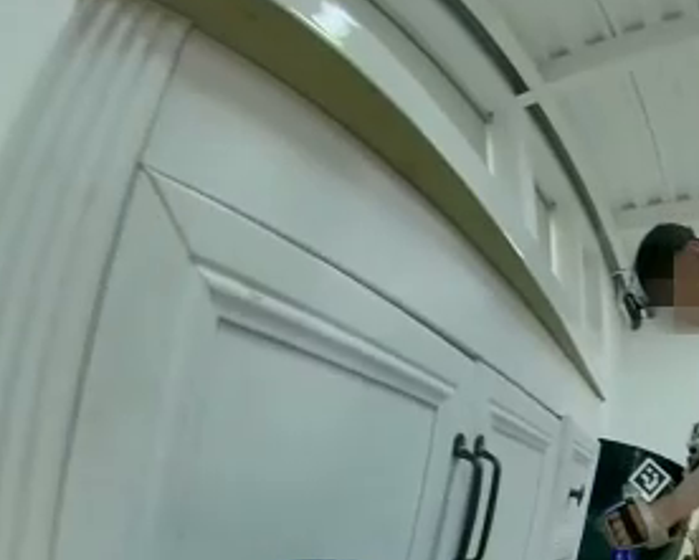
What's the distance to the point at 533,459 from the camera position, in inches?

Approx. 17.2 inches.

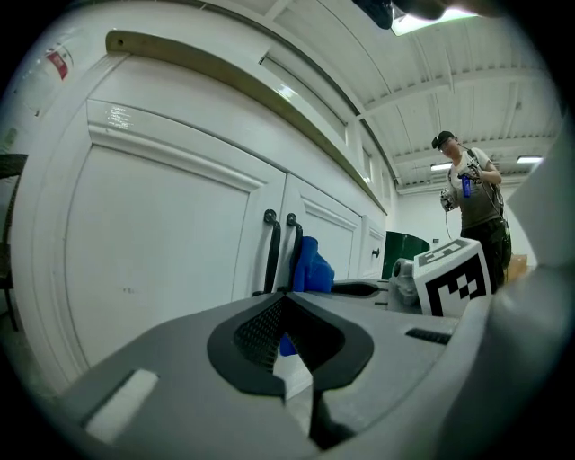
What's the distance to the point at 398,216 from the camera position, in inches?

Approx. 129.7 inches.

